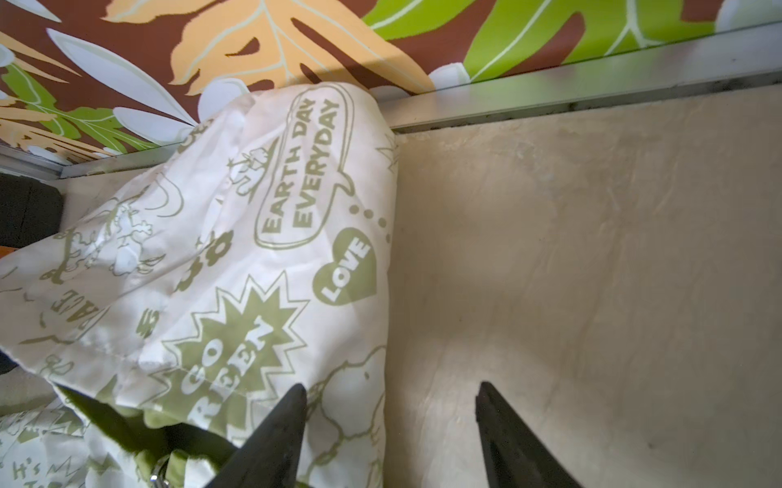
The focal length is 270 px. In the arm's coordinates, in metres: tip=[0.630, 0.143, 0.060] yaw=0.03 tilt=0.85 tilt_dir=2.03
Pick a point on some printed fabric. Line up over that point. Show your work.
Printed fabric: pixel (271, 236)
Going straight down, the gripper lands at: (426, 381)
Gap right in the image ≈ -0.046 m
Gap up in the image ≈ 0.055 m
Image right, in the arm's axes = (cos(yaw), sin(yaw)) = (cos(0.03), sin(0.03)) = (1.000, 0.030)
Image up, in the arm's axes = (-sin(yaw), cos(yaw)) = (-0.030, 1.000)
Move = gap right × image right + gap up × image up = -0.046 × (1.000, 0.030) + 0.055 × (-0.030, 1.000) = (-0.048, 0.054) m
New position = tip + move = (0.630, 0.143) + (-0.048, 0.054) = (0.582, 0.197) m
Distance to move = √((-0.048)² + 0.054²) = 0.072 m
Lined up before the move (within 0.02 m)? 0.072 ≥ 0.02, so no
